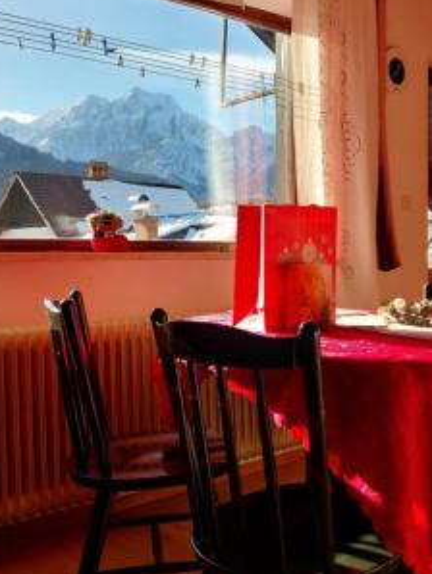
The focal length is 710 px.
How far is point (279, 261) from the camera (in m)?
1.924
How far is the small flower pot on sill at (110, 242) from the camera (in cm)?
277.0
